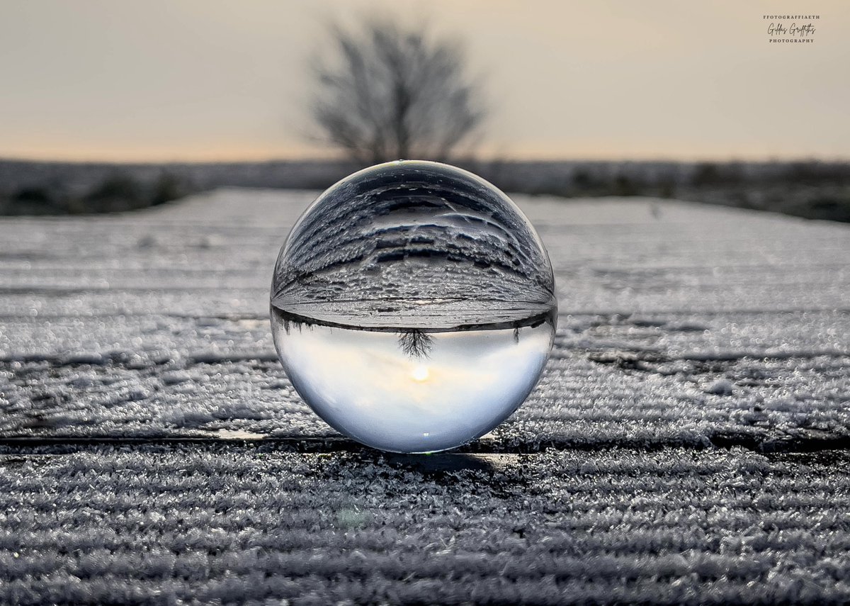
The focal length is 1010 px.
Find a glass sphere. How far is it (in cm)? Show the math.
Pixel: (414, 306)
Edges: (396, 164), (429, 449)
Size in pixels = √((429 - 396)² + (449 - 164)²) = 287 px
Real size ≈ 8.0 cm
Depth = focal length × real size / size in pixels = 1010 × 8.0 / 287 = 28.2 cm
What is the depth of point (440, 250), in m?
0.28
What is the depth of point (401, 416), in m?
0.28
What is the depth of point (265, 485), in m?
0.28
